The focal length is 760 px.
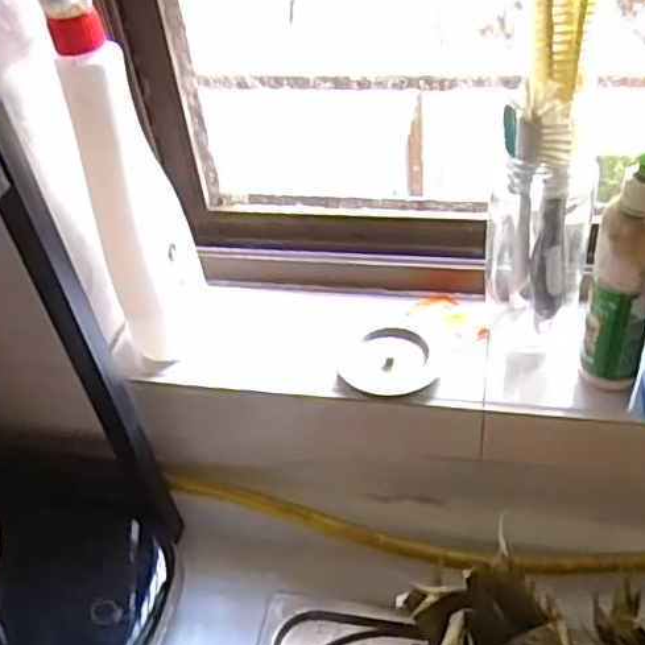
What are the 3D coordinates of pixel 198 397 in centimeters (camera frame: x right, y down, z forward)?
(-10.7, 6.5, 65.8)

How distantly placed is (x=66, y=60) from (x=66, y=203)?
126mm

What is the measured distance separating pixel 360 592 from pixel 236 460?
0.504 ft

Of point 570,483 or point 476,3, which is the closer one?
point 476,3

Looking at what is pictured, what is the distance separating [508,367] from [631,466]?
0.127 m

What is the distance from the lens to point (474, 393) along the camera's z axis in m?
0.564

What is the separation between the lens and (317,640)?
615mm

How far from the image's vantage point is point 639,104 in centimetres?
63.2

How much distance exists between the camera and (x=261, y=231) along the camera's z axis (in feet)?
2.404

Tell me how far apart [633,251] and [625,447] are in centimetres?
18.5

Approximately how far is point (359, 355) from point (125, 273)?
0.186 meters

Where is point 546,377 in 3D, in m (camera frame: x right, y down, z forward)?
(0.170, 0.042, 0.571)

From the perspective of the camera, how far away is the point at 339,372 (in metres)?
0.584

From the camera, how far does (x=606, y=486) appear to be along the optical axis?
1.967 ft

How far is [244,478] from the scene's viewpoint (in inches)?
25.68

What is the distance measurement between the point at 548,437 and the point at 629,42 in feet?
0.972

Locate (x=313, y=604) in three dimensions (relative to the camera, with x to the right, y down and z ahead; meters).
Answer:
(-0.008, 0.237, 0.634)

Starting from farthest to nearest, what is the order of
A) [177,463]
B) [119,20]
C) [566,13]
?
[177,463] > [119,20] > [566,13]

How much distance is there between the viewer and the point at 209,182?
698 mm

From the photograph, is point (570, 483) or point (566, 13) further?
point (570, 483)

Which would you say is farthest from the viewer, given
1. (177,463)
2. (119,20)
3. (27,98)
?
(177,463)

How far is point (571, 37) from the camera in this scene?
469 millimetres

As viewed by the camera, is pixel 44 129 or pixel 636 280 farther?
pixel 44 129
